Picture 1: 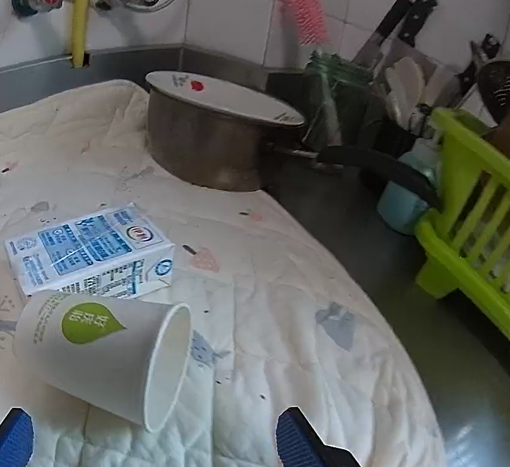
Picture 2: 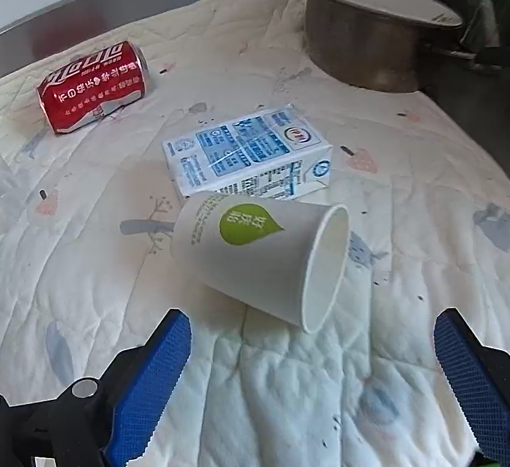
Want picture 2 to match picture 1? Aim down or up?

up

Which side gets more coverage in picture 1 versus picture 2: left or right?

right

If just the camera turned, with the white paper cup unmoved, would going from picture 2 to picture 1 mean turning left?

no

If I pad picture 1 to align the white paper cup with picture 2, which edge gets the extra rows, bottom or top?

bottom

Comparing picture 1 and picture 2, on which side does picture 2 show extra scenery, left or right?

left

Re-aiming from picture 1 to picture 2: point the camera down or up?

down

